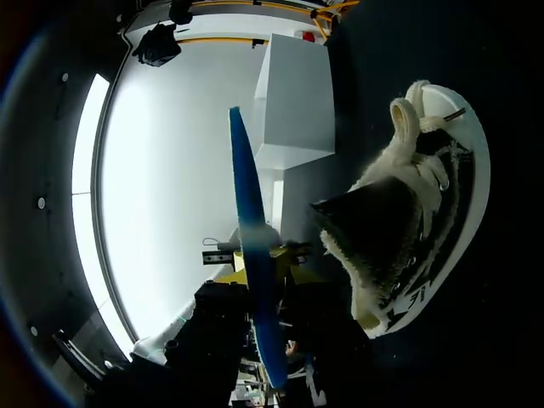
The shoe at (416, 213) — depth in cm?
7.7
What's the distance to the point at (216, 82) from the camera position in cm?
129.4
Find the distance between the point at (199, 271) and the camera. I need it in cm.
155.9
